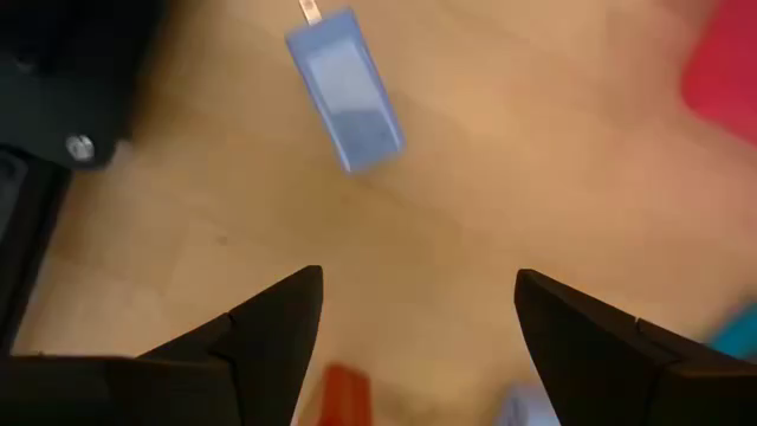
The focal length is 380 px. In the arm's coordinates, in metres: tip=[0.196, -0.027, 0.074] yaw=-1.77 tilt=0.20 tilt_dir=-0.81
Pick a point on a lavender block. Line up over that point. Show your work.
Lavender block: pixel (343, 88)
Where the gripper would land: (382, 223)
Error right in the image ~ -0.018 m
Error up in the image ~ 0.060 m
Image right, in the arm's axes = (cos(yaw), sin(yaw)) = (cos(-1.77), sin(-1.77)) = (-0.198, -0.980)
Image up, in the arm's axes = (-sin(yaw), cos(yaw)) = (0.980, -0.198)
Move = error right * image right + error up * image up = -0.018 * (-0.198, -0.980) + 0.060 * (0.980, -0.198) = (0.062, 0.006) m
Goal = tip + move = (0.196, -0.027) + (0.062, 0.006) = (0.258, -0.021) m
Distance to move = sqrt(0.062**2 + 0.006**2) = 0.062 m
Lined up before the move (within 0.02 m)? 0.062 >= 0.02, so no
